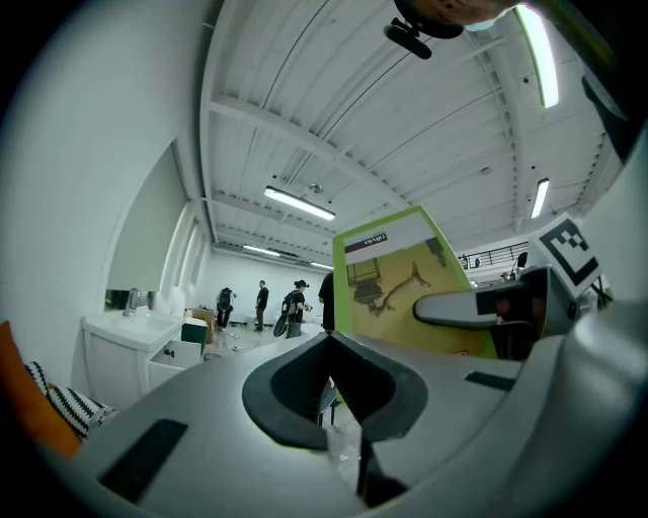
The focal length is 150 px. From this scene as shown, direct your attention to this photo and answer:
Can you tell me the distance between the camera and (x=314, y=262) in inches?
206.48

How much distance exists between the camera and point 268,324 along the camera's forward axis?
4703 millimetres

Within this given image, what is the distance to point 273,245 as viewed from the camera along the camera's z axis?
4588 mm

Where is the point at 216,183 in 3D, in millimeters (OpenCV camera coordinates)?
(-1979, -1294, 2191)

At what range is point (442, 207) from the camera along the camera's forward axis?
235.4 cm

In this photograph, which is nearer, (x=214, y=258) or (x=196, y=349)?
(x=196, y=349)

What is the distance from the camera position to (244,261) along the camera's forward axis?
4691 millimetres

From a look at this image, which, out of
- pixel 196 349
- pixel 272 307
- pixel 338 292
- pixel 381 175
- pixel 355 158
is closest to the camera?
pixel 338 292

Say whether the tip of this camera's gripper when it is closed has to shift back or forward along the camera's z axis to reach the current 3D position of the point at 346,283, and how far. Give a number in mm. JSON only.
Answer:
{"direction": "forward", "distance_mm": 107}

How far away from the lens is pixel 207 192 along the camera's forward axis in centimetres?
211.0

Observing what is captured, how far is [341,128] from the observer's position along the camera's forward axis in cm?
135.2

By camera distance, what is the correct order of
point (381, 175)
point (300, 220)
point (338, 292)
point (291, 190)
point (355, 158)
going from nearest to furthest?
point (338, 292), point (355, 158), point (381, 175), point (291, 190), point (300, 220)

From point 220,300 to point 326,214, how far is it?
3715 millimetres

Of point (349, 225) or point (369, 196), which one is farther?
point (349, 225)

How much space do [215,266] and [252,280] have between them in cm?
129.3

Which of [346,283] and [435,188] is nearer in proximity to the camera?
[346,283]

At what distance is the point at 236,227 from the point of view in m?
3.834

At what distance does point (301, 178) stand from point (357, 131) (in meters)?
1.086

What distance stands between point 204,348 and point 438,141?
401.5 cm

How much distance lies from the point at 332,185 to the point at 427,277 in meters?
2.380

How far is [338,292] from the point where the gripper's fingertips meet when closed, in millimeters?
105

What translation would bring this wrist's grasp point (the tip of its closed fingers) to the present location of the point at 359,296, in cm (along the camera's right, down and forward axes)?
(3.5, 0.1, 8.8)

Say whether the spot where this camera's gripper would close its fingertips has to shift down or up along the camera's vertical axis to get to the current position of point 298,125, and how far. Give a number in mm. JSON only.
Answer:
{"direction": "up", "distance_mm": 1468}

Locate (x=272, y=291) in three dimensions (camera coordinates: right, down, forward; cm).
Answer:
(-189.3, 121.4, 498.6)

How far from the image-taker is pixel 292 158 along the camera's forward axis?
1775 millimetres

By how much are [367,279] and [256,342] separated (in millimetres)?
4110

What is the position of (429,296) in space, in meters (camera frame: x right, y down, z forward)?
(0.112, 0.045, 0.148)
